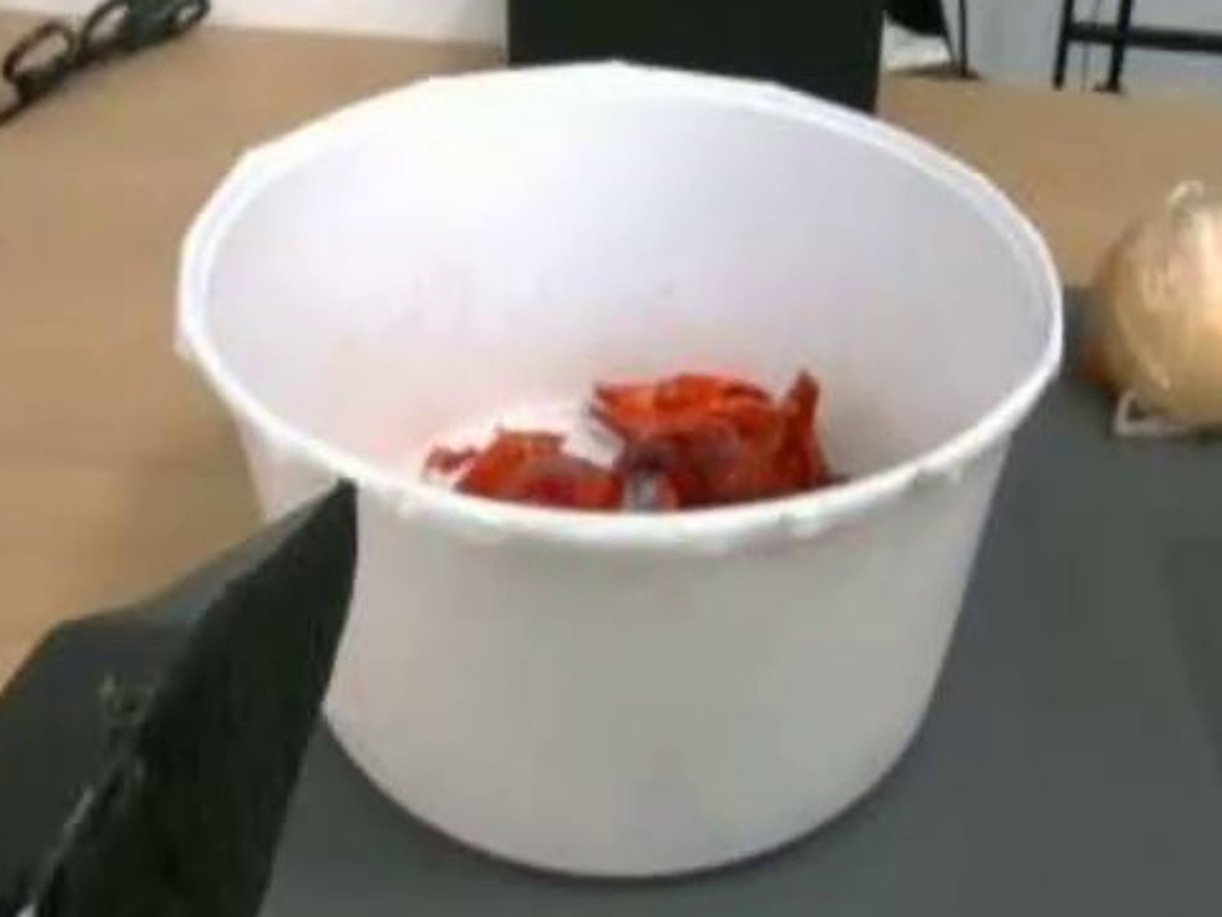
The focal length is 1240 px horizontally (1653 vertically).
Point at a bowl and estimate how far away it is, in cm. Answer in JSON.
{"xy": [633, 661], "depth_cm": 25.3}
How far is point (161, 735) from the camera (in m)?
0.09
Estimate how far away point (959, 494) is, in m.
0.27
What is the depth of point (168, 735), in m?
0.09
